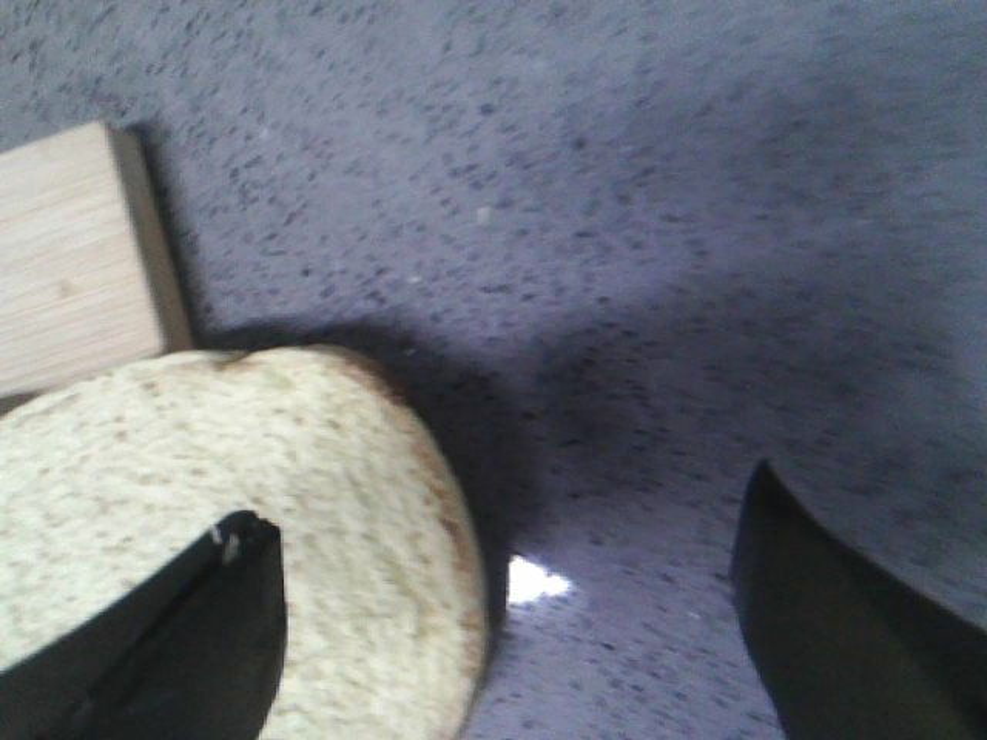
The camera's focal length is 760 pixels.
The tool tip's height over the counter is 87 mm.
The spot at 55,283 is 16 mm above the counter.
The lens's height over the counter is 205 mm.
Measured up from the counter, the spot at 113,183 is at 17 mm.
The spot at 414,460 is 30 mm above the counter.
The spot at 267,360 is 31 mm above the counter.
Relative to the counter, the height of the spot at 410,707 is 30 mm.
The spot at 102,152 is 17 mm above the counter.
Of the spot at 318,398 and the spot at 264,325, the spot at 318,398 is higher.
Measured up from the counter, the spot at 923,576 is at 0 mm.
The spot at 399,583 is 30 mm above the counter.
